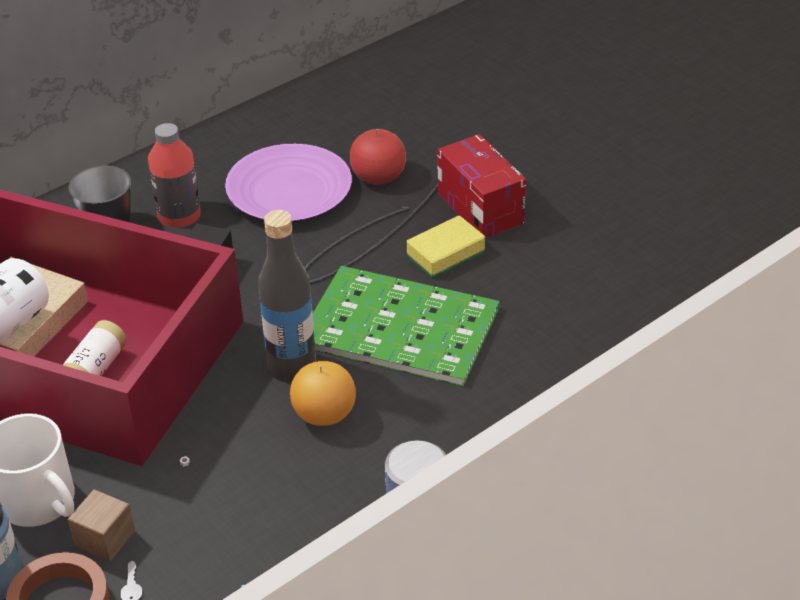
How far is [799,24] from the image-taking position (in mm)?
2343

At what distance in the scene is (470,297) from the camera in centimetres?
185.4

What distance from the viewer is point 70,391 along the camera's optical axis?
162.9 cm

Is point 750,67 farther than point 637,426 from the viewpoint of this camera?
Yes

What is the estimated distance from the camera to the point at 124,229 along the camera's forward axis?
1802 millimetres

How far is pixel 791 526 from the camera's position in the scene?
193.5cm

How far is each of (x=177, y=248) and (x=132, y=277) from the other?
0.102m

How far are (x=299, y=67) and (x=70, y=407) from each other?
93.3 cm

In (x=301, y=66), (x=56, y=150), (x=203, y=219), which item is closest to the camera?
(x=203, y=219)

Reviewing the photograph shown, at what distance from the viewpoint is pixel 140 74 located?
219.7 centimetres

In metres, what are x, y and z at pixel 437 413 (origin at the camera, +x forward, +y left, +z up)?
(1.723, -0.044, -0.134)

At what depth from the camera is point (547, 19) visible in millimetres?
2369

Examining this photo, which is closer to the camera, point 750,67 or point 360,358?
point 360,358

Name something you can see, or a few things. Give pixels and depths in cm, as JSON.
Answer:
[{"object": "book", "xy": [402, 325], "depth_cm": 181.8}, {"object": "cup", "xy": [103, 192], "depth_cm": 198.8}]

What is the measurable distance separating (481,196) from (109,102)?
0.627m

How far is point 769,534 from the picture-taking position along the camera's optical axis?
1.896 metres

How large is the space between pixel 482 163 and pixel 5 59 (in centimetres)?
68.0

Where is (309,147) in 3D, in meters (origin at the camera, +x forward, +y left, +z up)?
(2.088, 0.130, 0.218)
